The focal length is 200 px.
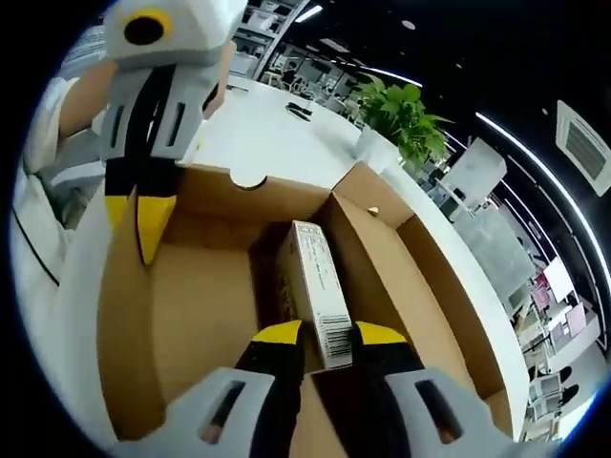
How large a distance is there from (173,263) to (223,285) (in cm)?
5.2

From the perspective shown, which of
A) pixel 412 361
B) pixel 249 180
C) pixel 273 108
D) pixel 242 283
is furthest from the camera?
pixel 273 108

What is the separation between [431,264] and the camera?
238mm

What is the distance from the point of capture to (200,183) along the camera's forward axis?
0.122 m

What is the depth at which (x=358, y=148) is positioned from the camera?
654 mm

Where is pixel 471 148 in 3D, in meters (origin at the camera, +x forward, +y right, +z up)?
(3.534, 3.573, 2.015)

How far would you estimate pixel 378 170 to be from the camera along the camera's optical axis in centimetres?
67.0

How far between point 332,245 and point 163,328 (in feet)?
0.505

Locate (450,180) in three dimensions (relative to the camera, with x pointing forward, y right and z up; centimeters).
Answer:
(409.2, 312.8, 125.9)

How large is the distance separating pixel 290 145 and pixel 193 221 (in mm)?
378

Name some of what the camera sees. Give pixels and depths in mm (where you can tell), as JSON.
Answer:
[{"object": "potted plant", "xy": [405, 114], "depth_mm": 495}, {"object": "long white table", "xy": [278, 128], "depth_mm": 510}, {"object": "square ceiling vent", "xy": [584, 144]}]

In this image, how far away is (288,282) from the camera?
15.1 cm

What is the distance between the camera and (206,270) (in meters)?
0.156

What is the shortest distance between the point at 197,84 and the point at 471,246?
1.104 metres

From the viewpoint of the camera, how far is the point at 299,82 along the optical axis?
4.186m

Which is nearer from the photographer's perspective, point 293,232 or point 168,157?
point 168,157

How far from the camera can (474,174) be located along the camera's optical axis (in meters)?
3.646

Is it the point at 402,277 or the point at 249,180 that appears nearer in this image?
the point at 402,277
